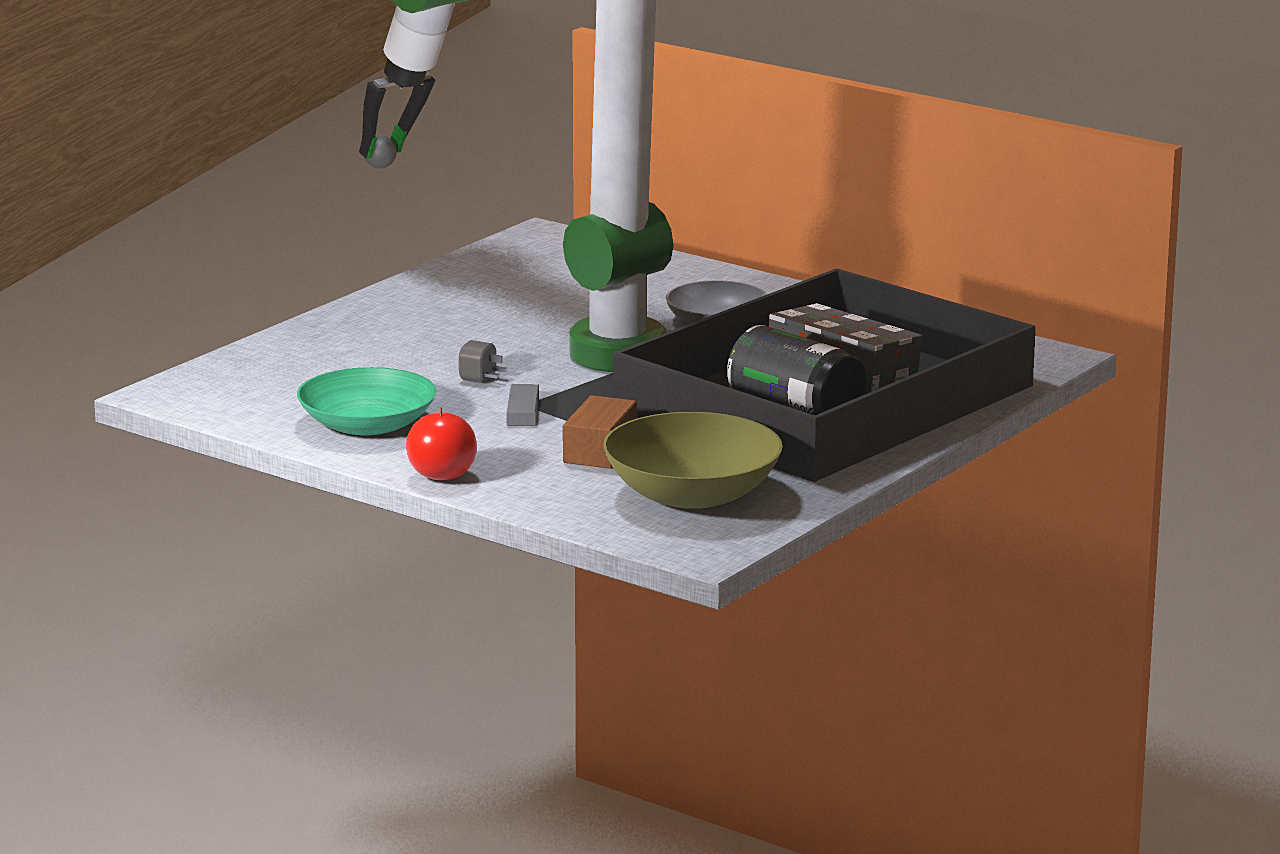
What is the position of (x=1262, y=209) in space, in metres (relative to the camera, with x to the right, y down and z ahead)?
(1.329, -0.464, 7.617)

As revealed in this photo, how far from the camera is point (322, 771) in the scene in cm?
518.0

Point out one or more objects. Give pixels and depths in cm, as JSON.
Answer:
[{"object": "block", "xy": [522, 405], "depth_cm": 406.8}]

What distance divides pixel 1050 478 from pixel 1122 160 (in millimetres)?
442

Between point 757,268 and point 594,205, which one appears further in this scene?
point 757,268

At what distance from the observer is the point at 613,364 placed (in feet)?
13.356

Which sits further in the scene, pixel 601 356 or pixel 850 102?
pixel 850 102

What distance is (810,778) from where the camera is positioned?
4902 mm

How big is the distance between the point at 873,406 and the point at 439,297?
28.88 inches

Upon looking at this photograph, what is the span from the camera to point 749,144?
182.57 inches

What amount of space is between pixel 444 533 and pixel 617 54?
2017 millimetres

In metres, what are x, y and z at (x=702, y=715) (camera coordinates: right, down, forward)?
(0.087, 0.403, 4.985)

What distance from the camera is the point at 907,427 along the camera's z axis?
401.2cm

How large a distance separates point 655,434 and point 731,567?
288mm

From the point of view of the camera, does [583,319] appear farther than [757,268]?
No

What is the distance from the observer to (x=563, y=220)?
24.719 ft

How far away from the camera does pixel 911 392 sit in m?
4.000

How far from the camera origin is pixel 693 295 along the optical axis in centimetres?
441.8
